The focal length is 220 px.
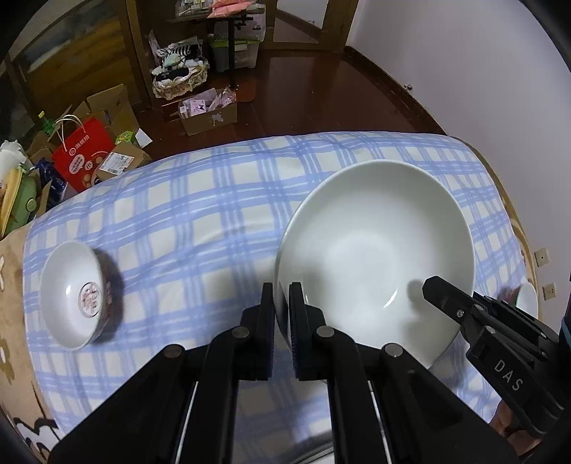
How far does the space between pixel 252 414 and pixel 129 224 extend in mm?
231

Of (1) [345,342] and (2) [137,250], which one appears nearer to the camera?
(1) [345,342]

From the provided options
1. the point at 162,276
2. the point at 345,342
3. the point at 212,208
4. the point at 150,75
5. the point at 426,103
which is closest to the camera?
the point at 345,342

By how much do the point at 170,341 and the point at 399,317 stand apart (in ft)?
0.649

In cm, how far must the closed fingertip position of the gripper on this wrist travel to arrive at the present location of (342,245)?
5.3

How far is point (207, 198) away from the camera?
0.702ft

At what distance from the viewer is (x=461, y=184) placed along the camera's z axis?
0.265 meters

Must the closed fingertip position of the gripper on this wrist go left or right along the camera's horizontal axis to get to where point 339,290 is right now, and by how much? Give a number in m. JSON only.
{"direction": "right", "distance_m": 0.041}

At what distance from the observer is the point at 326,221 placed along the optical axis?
137 millimetres

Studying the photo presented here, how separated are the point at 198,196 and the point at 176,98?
2.883ft

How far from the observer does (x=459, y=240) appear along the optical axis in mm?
116

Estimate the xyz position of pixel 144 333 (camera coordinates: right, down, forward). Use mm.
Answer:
(-135, 98, 166)

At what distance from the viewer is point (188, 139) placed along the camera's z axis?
0.799 metres

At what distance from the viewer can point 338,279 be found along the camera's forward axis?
0.150 m

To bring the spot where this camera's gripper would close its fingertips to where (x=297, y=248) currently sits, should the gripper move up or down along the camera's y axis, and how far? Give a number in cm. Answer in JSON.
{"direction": "up", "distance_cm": 2.5}

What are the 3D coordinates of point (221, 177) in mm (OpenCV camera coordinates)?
(-66, -59, 225)

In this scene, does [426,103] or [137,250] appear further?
[426,103]

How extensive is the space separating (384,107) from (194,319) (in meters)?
1.499

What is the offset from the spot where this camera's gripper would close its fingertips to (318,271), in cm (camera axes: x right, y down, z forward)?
(2.4, -0.9, 1.4)

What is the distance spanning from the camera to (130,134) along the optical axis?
2.064 feet

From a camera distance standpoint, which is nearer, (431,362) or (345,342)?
(345,342)

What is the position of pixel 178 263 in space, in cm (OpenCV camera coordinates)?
(-9.9, 2.9, 19.2)

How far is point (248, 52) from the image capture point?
3.137ft

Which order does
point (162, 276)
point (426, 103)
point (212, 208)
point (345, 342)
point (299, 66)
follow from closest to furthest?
point (345, 342)
point (162, 276)
point (212, 208)
point (426, 103)
point (299, 66)

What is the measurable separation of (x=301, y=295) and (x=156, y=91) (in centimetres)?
107.7

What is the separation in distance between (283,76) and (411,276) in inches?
54.80

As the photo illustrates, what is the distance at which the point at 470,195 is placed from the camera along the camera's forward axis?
0.259 m
